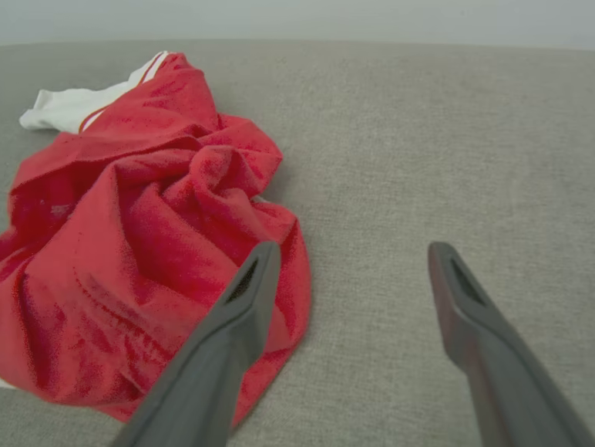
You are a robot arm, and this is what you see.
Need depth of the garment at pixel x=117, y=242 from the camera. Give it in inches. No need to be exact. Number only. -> 6
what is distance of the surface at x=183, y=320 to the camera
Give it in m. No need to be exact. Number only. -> 0.15
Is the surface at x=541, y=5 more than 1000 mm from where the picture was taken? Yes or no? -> no
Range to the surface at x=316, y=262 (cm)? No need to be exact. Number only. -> 21
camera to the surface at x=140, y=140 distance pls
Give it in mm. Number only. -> 218
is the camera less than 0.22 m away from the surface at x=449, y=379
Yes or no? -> yes
